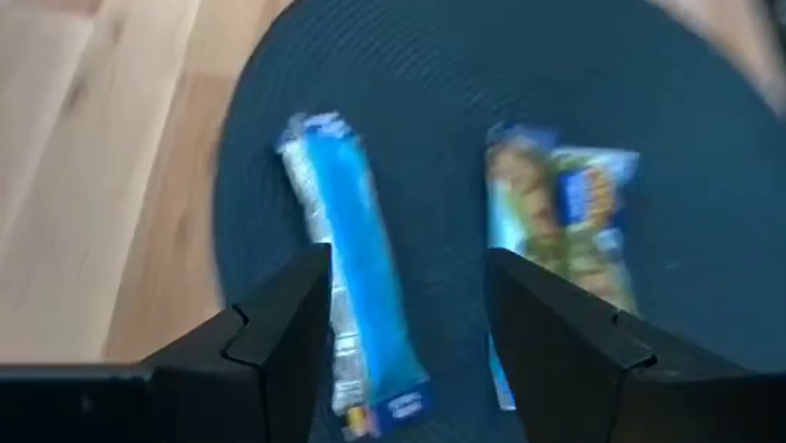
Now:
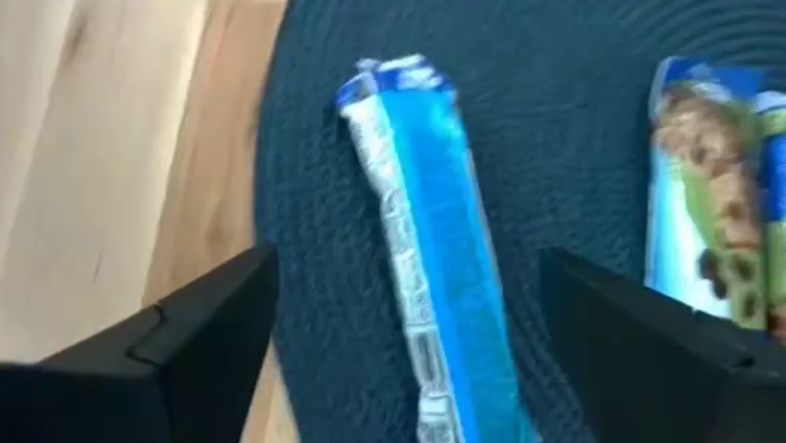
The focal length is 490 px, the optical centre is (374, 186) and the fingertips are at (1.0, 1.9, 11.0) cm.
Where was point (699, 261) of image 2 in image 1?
[522, 246]
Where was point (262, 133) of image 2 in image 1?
[219, 163]
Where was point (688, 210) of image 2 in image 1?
[512, 215]
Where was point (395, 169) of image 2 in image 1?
[316, 184]
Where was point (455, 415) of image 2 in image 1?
[361, 350]
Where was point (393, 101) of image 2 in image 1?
[314, 143]
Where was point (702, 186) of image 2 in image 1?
[520, 200]
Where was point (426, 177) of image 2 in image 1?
[338, 191]
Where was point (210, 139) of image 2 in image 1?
[176, 168]
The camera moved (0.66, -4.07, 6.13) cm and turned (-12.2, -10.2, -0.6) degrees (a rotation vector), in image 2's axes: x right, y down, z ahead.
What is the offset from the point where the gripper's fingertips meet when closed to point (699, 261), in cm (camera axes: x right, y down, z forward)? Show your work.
In image 1: (522, 246)
Lens distortion: small
Without the rotation = (522, 246) rotated by (12.2, 10.2, 0.6) degrees = (623, 144)
Parallax in y = 144 - 261 = -117 px
Pixels from centre = 144 - 186 = -42 px
Depth = (focal length * move down - pixels from centre * move ahead) / parallax = (490 * (-4.07) - (-42) * 6.13) / (-117) = (-1994.3 - (-257.46)) / (-117) = -1736.84 / (-117) = 14.8 cm
Right of the camera: about 10.0 cm
Down from the camera: about 2.3 cm
From the fingertips = (right, down, depth) - fingertips = (10.0, 2.3, 14.8) - (1.0, 1.9, 11.0) = (9.0, 0.4, 3.8) cm
Between the fingers? no
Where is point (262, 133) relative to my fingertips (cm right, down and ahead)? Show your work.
In image 1: (219, 163)
Lens distortion: small
Without the rotation = (219, 163) rotated by (12.2, 10.2, 0.6) degrees = (308, 57)
Parallax in y = 57 - 133 = -76 px
Pixels from centre = 57 - 186 = -129 px
Depth = (focal length * move down - pixels from centre * move ahead) / parallax = (490 * (-4.07) - (-129) * 6.13) / (-76) = (-1994.3 - (-790.77)) / (-76) = -1203.53 / (-76) = 15.8 cm
Right of the camera = (x - centre x) * depth / focal length = (262 - 374) * 15.8 / 490 = -3.6 cm
Down from the camera = (y - centre y) * depth / focal length = (133 - 186) * 15.8 / 490 = -1.7 cm
From the fingertips = (right, down, depth) - fingertips = (-3.6, -1.7, 15.8) - (1.0, 1.9, 11.0) = (-4.6, -3.6, 4.8) cm
Between the fingers? no
